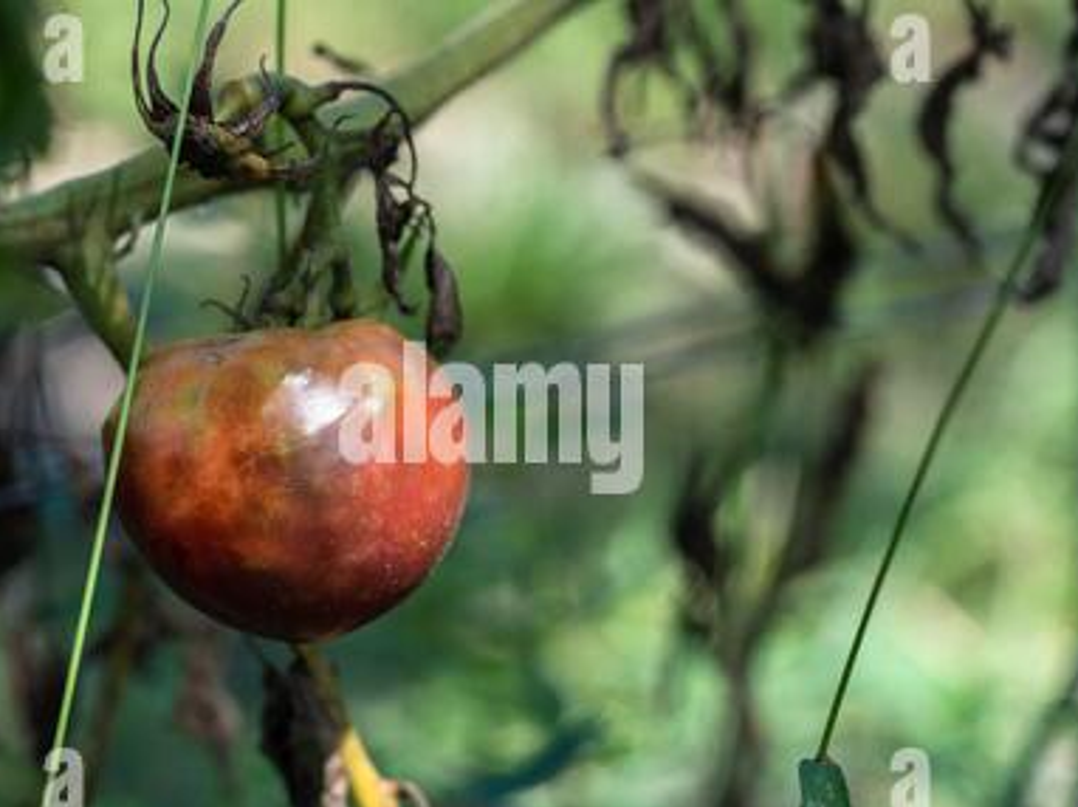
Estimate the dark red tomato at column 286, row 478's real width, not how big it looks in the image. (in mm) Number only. 72
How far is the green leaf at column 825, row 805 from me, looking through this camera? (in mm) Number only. 770
